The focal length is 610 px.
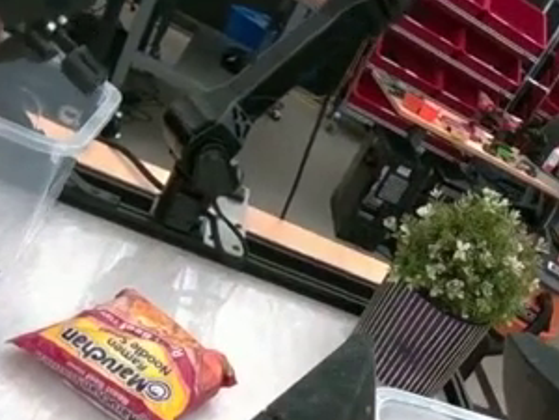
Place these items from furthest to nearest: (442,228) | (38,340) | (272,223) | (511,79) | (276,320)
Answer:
1. (511,79)
2. (272,223)
3. (276,320)
4. (442,228)
5. (38,340)

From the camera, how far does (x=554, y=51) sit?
4228 mm

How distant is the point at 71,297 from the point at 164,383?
15.1cm

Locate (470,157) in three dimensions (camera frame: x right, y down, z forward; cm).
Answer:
(99.6, -27.5, 305.8)

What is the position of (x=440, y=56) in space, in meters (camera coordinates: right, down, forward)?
(1.102, -1.042, 4.068)

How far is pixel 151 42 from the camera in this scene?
9.427ft

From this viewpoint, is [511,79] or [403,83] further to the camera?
[511,79]

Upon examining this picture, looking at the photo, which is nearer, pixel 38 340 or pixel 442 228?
pixel 38 340

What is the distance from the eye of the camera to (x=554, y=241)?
2.928 m

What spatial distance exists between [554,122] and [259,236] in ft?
10.583

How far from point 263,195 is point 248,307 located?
245.0 centimetres

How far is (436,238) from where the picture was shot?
1.985ft

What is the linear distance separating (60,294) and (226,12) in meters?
2.719

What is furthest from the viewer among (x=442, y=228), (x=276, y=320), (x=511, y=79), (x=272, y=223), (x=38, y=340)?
(x=511, y=79)

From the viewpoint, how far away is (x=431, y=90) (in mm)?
4004

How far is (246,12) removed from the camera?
9.928 feet

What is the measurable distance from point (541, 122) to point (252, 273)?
3.349 m

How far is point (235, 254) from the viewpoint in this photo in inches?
28.64

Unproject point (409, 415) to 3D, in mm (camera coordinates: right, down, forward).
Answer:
(87, 138, 389)

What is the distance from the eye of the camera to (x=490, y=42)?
4.098 m

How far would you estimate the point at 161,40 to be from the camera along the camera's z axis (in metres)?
2.914

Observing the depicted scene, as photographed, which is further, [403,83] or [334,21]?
[403,83]

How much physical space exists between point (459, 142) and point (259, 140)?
126.7cm
